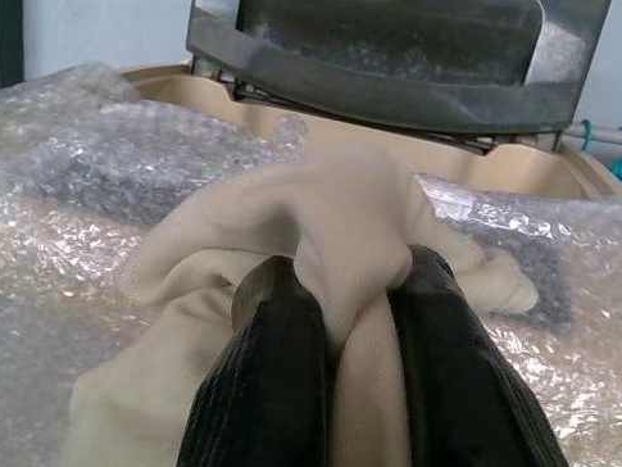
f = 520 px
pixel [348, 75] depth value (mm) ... 544
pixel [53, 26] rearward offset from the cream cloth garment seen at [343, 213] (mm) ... 628
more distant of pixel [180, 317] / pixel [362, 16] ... pixel [362, 16]
